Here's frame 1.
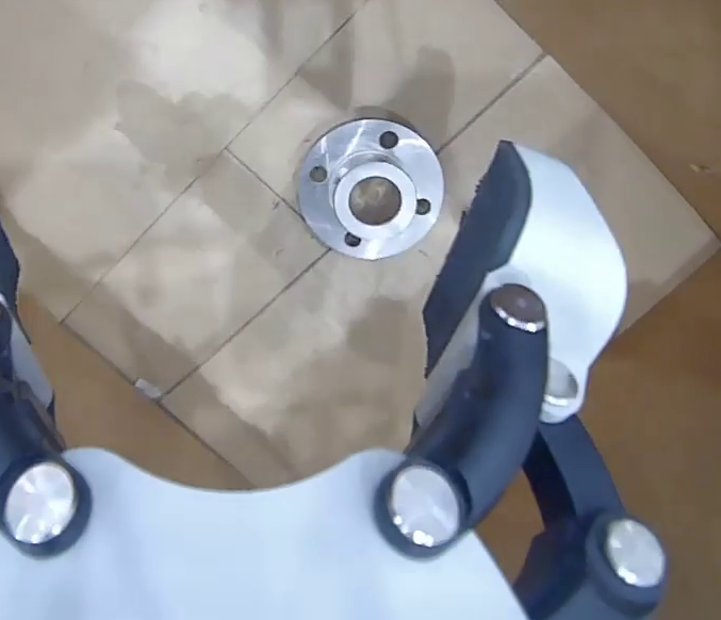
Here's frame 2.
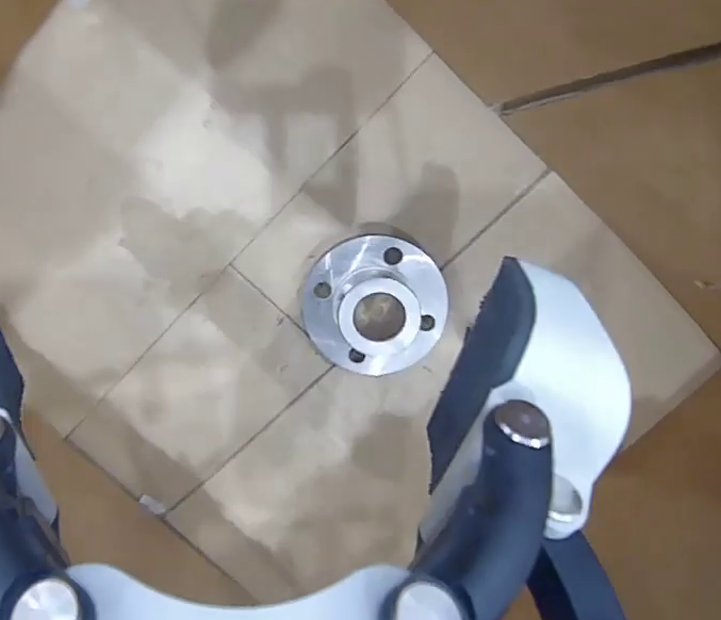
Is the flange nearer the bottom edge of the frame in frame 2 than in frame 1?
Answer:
Yes.
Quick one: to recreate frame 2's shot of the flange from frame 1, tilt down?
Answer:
No.
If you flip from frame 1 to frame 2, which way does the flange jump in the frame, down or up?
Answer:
Down.
